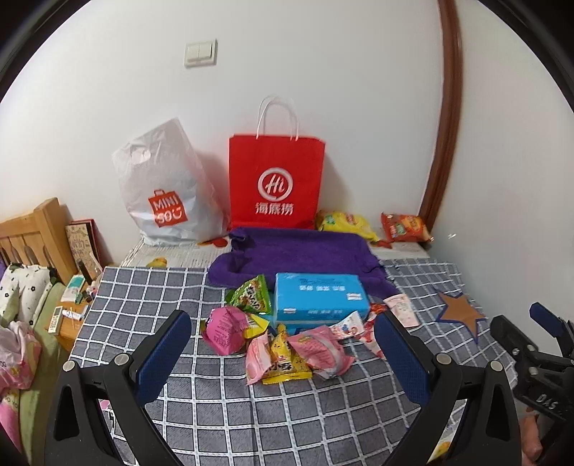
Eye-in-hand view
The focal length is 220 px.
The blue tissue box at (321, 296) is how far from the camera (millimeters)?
342
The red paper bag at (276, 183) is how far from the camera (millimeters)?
520
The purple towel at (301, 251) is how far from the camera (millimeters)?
550
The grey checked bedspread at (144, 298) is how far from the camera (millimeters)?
364
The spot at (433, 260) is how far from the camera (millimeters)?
557
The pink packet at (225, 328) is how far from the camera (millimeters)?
276
